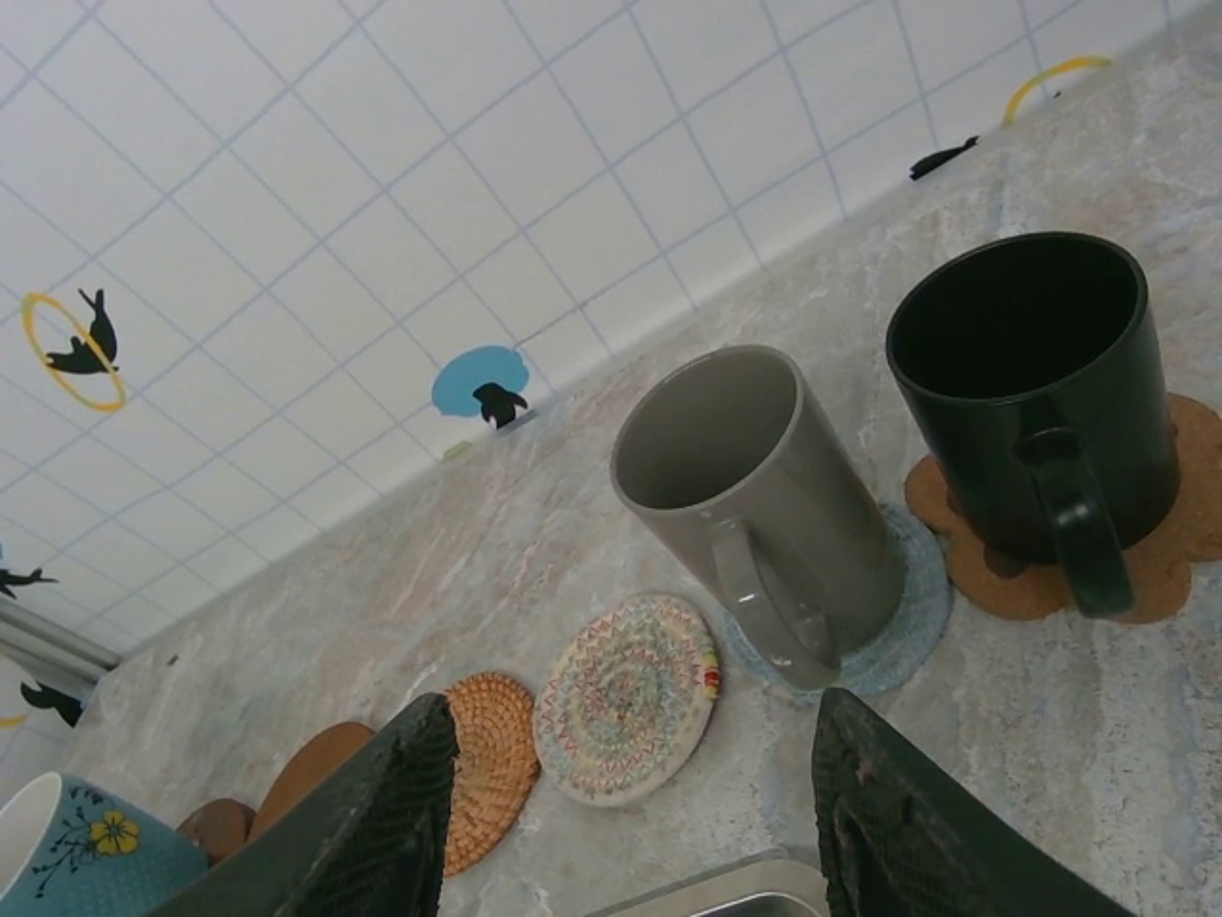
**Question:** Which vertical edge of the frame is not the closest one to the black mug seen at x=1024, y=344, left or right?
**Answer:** left

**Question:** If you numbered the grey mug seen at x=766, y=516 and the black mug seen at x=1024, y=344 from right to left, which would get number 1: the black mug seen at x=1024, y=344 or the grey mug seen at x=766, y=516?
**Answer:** the black mug

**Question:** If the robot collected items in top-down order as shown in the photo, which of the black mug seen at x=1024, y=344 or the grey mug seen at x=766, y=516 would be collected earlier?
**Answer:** the black mug

